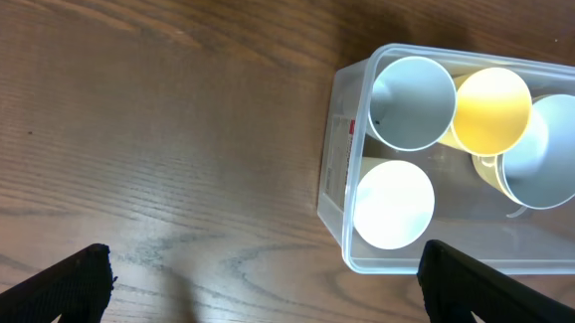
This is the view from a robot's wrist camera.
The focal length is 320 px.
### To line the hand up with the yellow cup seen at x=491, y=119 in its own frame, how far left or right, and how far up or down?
right by 217 mm; down by 38 mm

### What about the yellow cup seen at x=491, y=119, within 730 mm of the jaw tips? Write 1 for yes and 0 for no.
1

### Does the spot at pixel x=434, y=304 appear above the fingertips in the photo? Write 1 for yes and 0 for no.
0

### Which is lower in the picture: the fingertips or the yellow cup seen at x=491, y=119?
the fingertips

